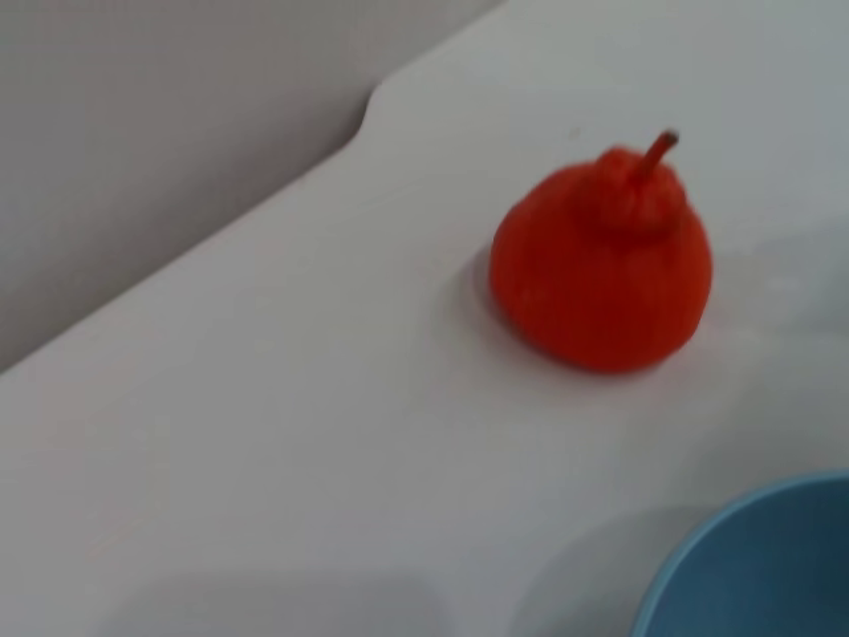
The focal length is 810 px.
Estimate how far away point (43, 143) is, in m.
0.296
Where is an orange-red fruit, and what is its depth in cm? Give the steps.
Location: (600, 262)
Opposite edges: (495, 297), (705, 234)
Size in the image = √((705 − 495)² + (297 − 234)²) = 219 px
Physical size ≈ 8.1 cm
Depth = focal length × physical size / size in the image = 810 × 8.1 / 219 = 30.0 cm
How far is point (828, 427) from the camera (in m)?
0.304
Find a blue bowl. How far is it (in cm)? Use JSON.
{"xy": [762, 571], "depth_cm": 23.6}
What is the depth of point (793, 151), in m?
0.406
